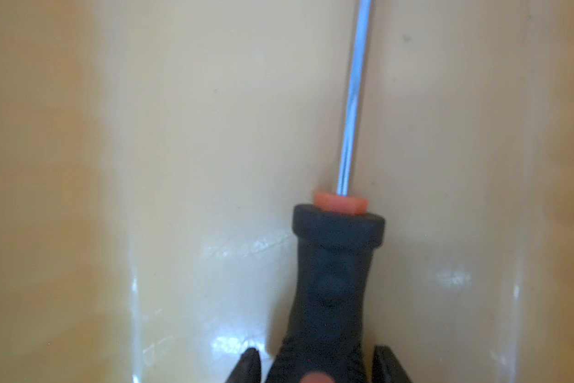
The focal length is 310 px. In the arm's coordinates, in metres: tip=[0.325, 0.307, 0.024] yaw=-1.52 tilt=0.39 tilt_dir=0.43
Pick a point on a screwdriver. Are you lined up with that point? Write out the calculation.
Screwdriver: pixel (317, 377)
Where the gripper would land: (314, 363)
Gap right in the picture ≈ 0.003 m
Gap up in the picture ≈ 0.005 m (as if seen from straight overhead; perspective puts the point's pixel below the landing spot)
Picture right, in the arm's axes = (cos(yaw), sin(yaw)) = (cos(-1.52), sin(-1.52)) = (0.051, -0.999)
Picture up, in the arm's axes = (-sin(yaw), cos(yaw)) = (0.999, 0.051)
Move = gap right × picture right + gap up × picture up = 0.003 × (0.051, -0.999) + 0.005 × (0.999, 0.051) = (0.005, -0.003) m
Goal = tip + move = (0.325, 0.307) + (0.005, -0.003) = (0.330, 0.304) m
Distance to move = √(0.005² + (-0.003)²) = 0.006 m
Lined up (within 0.02 m)? 0.006 < 0.02, so yes
